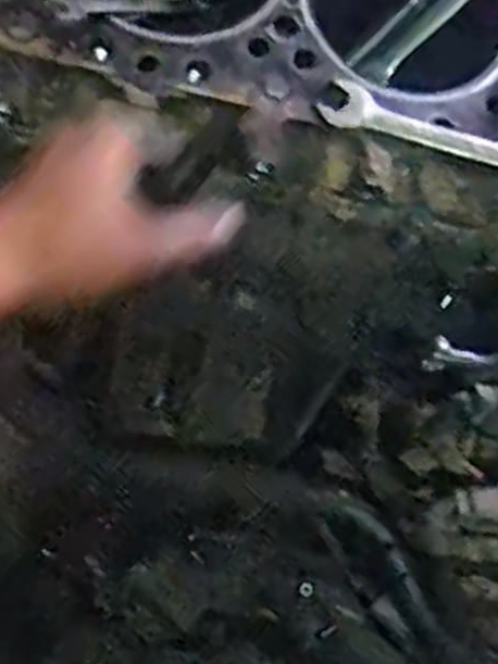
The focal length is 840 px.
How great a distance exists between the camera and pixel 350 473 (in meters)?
0.636

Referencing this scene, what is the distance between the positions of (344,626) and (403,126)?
1.195ft

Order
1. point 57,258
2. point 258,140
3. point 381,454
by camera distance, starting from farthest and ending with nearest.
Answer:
point 381,454
point 258,140
point 57,258

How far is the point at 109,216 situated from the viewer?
1.116 feet

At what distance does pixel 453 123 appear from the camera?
21.12 inches

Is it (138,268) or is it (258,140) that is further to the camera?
(258,140)

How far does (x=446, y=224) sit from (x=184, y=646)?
379 millimetres

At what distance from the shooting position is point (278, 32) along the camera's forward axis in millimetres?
529

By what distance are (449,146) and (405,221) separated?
0.177ft

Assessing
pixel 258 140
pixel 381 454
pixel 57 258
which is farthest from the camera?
pixel 381 454

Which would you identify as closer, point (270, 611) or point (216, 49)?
point (216, 49)

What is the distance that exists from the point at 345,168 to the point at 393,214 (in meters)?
0.043

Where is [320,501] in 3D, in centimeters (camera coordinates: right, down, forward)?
(5.4, 12.9, 64.3)

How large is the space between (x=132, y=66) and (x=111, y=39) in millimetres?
20

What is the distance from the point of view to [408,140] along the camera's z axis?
0.523 m

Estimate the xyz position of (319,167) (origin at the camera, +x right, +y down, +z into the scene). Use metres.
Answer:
(0.044, -0.104, 0.531)

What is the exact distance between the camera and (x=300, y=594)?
0.644 metres

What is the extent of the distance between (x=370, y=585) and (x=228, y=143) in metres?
0.338

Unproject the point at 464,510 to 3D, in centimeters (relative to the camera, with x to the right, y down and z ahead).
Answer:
(13.5, 11.2, 53.3)

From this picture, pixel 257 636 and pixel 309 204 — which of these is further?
pixel 257 636

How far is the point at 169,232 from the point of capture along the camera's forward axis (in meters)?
0.365

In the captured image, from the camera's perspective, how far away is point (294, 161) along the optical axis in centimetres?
52.8

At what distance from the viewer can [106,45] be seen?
1.659 ft
